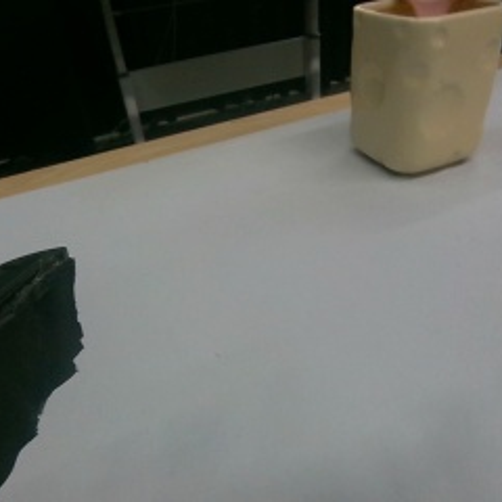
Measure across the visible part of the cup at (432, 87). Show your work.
Physical size ~ 10.0 cm
Edge pixels: (350, 87), (492, 87)
Apparent size = 492 - 350 = 142 px
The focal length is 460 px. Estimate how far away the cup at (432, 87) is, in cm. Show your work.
Distance from the camera = focal length * physical size / apparent size = 460 * 10.0 / 142 = 32.4 cm
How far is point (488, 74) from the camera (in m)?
0.313
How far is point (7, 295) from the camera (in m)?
0.070
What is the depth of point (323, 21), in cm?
175.6
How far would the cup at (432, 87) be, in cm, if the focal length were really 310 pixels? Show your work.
Distance from the camera = focal length * physical size / apparent size = 310 * 10.0 / 142 = 21.8 cm
